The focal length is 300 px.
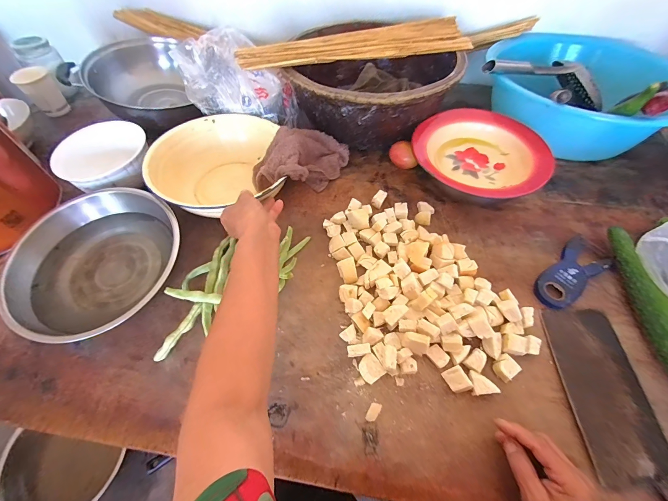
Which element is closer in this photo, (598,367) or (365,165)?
(598,367)

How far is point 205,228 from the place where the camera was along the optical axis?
1.696 feet

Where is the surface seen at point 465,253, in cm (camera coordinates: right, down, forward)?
(21.0, 0.5, 48.7)

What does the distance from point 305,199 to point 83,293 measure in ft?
1.243

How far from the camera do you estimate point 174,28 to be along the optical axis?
0.756 meters

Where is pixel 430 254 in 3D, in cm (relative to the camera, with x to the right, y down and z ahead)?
(15.5, 0.6, 48.7)

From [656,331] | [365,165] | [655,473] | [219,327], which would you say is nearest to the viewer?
[219,327]

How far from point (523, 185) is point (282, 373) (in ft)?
1.549

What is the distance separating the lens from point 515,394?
40.0cm

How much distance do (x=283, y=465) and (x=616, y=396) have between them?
0.426m

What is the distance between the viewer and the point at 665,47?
794 millimetres

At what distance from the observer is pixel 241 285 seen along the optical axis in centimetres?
34.1

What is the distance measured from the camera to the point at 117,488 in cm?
83.5

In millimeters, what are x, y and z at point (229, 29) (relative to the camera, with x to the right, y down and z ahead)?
(-202, -427, 586)

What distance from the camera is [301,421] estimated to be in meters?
0.394

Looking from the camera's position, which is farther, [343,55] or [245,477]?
[343,55]

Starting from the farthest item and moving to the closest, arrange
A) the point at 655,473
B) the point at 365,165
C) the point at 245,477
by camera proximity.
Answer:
the point at 365,165 → the point at 655,473 → the point at 245,477

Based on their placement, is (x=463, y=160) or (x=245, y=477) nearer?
(x=245, y=477)

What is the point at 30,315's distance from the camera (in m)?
0.421

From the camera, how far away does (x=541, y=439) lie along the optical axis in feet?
1.076

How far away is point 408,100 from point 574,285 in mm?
385

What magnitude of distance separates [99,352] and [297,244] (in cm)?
32.4

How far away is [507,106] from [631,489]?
0.619 meters
